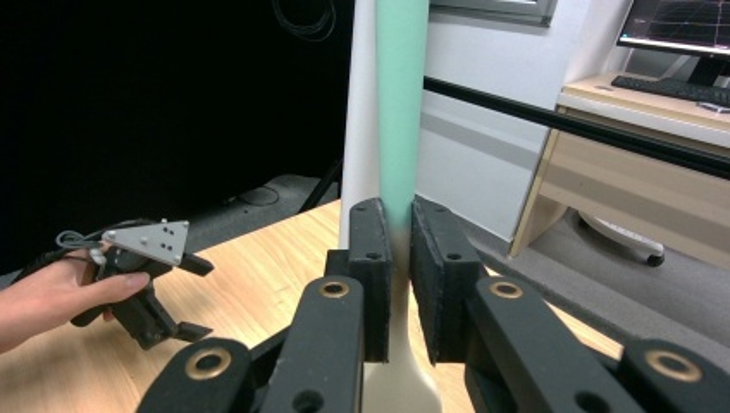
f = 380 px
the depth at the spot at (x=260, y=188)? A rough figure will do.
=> 2.0 m
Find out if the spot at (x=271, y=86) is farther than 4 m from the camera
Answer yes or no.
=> no
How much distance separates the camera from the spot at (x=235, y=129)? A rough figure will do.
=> 1.6 m
